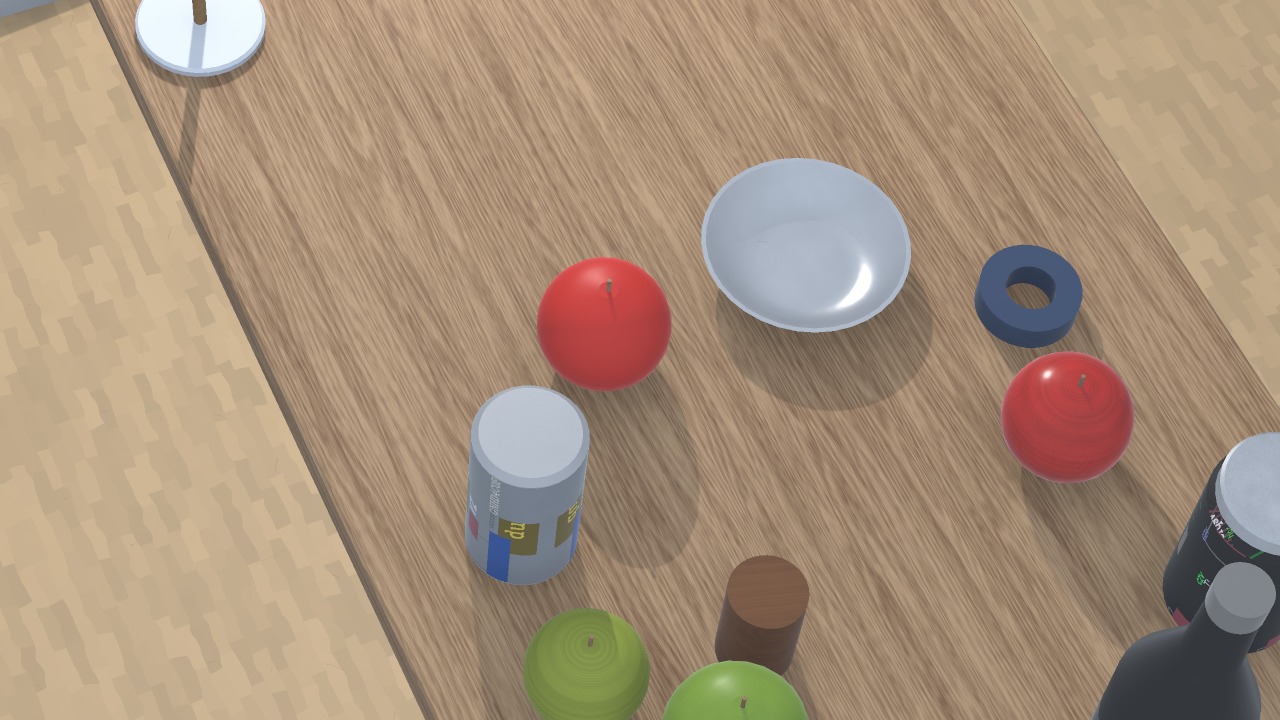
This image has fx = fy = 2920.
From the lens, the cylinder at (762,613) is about 5.3 feet away.
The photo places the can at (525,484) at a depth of 5.2 feet.
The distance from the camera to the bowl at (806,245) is 6.0 feet.
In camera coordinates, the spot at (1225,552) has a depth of 5.3 feet.
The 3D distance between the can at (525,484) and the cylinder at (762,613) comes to 0.5 feet.
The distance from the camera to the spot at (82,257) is 9.5 feet.
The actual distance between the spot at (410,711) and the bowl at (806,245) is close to 3.2 feet.
